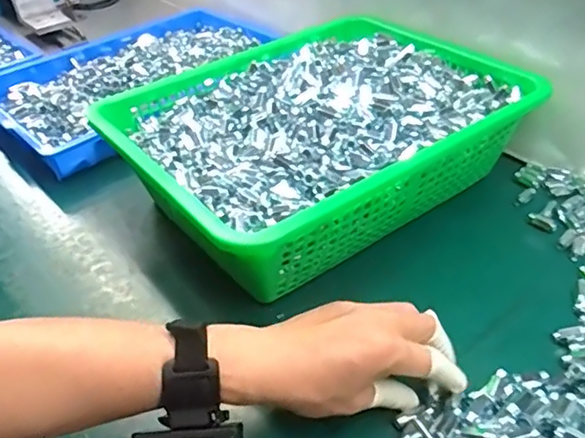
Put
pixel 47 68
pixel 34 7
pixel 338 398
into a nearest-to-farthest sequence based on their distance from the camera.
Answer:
pixel 338 398 → pixel 47 68 → pixel 34 7

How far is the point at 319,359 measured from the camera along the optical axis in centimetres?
37.0

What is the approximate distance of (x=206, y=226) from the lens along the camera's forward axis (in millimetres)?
437

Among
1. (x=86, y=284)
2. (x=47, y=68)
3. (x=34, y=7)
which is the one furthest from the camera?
(x=34, y=7)

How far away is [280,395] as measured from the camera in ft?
1.195

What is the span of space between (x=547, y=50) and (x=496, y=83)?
0.261 feet

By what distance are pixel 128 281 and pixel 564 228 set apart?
1.412 feet

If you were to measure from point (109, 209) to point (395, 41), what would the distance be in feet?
1.263

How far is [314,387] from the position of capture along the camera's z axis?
1.206 feet

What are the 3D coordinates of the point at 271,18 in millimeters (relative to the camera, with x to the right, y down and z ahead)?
(-37, -362, 1038)

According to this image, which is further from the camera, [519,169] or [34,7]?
[34,7]

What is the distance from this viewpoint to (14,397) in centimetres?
33.5

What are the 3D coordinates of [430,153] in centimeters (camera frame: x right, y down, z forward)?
(11.9, -5.6, 49.4)

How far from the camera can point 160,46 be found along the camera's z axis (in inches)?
36.37

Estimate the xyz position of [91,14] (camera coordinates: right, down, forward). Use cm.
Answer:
(-38.2, -38.8, 109.2)

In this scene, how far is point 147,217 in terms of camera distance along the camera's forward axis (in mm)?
631

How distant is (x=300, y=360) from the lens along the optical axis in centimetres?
36.9

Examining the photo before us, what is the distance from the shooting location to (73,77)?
0.855m

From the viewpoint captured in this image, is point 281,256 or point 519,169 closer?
point 281,256

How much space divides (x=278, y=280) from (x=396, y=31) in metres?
0.371

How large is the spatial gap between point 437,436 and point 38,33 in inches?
36.63

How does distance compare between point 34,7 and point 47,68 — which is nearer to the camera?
point 47,68

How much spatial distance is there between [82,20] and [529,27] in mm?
807
